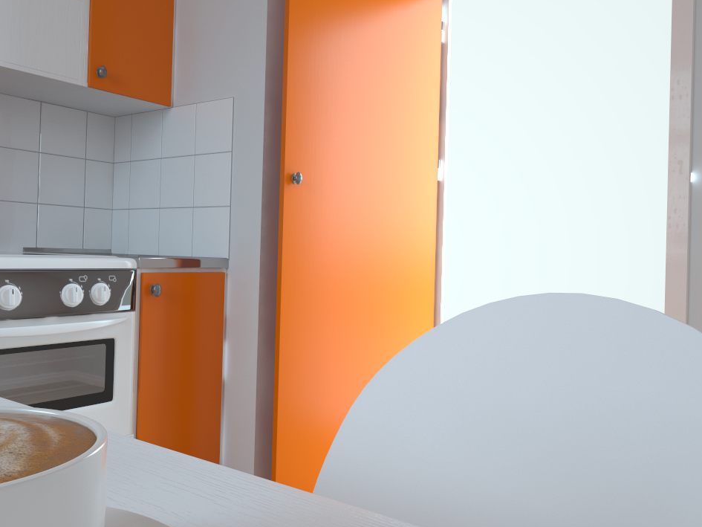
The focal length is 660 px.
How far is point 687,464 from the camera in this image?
1.14 feet

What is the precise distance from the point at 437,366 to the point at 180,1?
2.25m

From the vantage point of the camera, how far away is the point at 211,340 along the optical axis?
218cm

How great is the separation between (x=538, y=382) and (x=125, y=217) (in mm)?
2357

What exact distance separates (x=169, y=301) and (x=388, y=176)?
95 centimetres

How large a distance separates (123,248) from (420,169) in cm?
122

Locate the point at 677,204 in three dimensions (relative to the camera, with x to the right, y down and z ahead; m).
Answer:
(1.10, -0.20, 2.25)

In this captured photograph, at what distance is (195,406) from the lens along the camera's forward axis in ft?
7.01

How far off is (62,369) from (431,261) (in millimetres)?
1496

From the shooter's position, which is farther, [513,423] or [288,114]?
[288,114]

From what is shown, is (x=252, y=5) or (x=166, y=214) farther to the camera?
(x=166, y=214)

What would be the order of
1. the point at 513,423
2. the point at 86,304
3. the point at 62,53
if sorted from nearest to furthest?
the point at 513,423 < the point at 86,304 < the point at 62,53

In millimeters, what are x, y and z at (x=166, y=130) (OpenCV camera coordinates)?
(-689, -495, 2426)

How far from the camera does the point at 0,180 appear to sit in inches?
88.7

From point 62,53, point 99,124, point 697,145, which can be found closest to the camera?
point 62,53

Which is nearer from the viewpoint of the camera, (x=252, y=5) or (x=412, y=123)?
(x=252, y=5)

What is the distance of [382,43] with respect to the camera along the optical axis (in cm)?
244

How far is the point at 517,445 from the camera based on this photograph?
0.45 meters

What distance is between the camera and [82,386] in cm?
181

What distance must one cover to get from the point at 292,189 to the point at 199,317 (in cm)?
51

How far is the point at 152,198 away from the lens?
8.10 feet

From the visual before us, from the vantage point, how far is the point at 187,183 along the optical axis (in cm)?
236

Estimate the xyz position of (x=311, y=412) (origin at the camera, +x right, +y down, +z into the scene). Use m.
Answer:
(-0.13, 0.49, 2.21)
